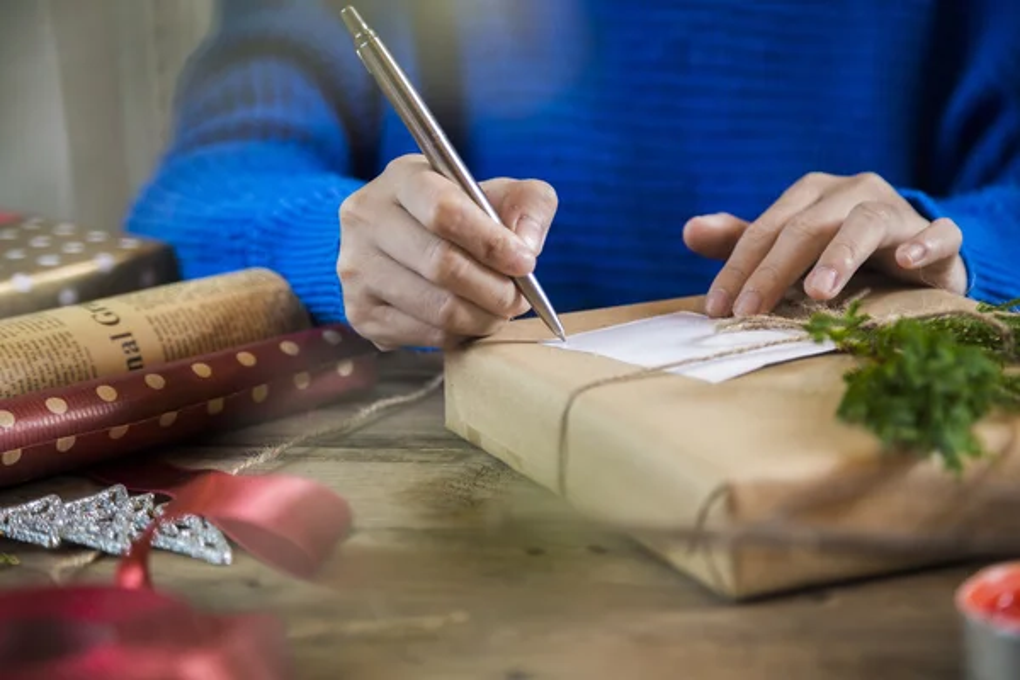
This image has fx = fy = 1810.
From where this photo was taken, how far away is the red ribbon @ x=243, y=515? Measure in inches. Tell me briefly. The range from the camera to the red ribbon @ x=243, y=515 is 23 inches.
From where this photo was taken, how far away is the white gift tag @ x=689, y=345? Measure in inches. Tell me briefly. The range from the camera to the white gift tag @ x=689, y=345 is 26 inches.
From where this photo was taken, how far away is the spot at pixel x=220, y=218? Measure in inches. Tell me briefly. The range from the camera to the spot at pixel x=220, y=218 is 35 inches.
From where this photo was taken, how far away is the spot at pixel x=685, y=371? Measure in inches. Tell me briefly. The range from the camera to the spot at pixel x=685, y=371 is 25 inches.
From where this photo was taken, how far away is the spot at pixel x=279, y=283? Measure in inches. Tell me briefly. The range from the camera to the spot at pixel x=279, y=283 is 32 inches.
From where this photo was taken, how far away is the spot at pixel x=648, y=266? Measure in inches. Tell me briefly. The range from the camera to the spot at pixel x=648, y=266 is 38 inches.
